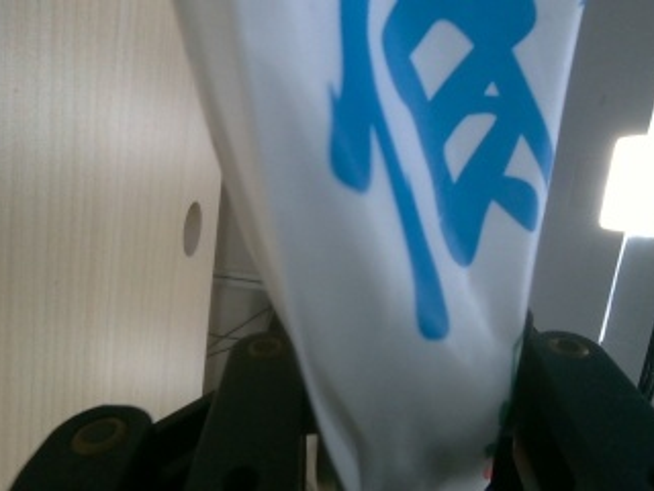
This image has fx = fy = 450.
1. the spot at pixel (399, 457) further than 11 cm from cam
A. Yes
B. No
B
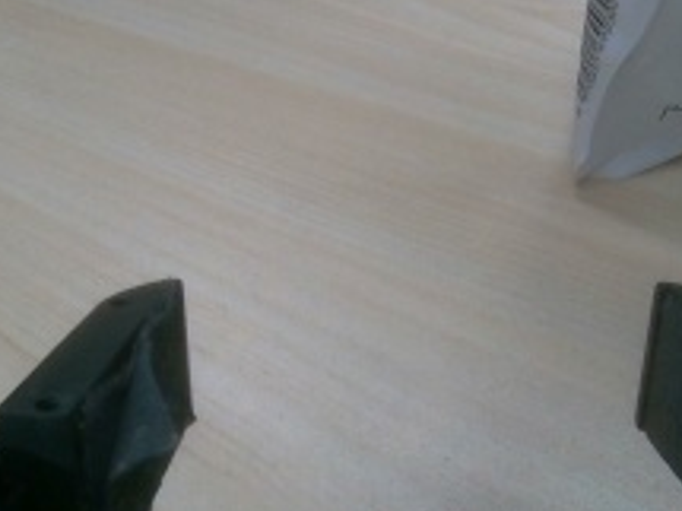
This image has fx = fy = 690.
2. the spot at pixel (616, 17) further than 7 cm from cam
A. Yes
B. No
A
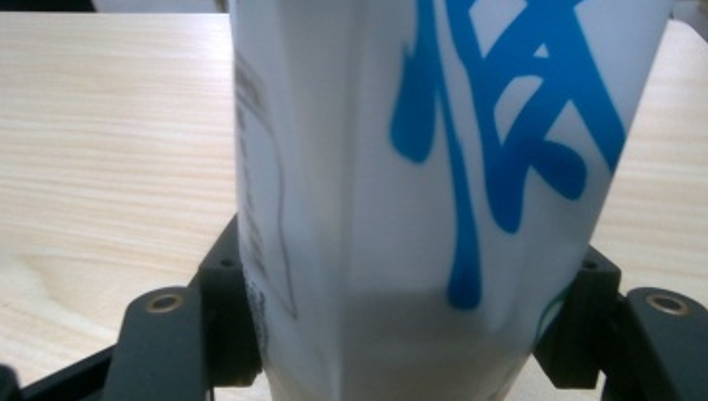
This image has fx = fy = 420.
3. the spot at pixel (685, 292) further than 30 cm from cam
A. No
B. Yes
A
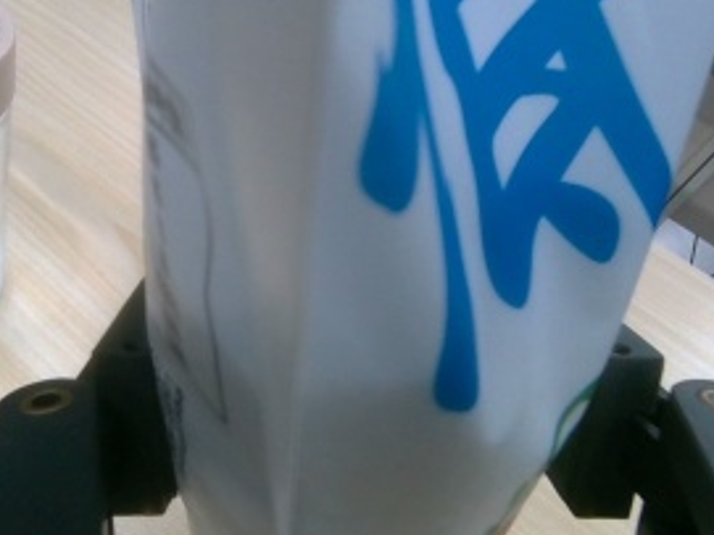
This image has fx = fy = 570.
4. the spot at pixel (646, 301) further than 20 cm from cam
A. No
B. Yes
B
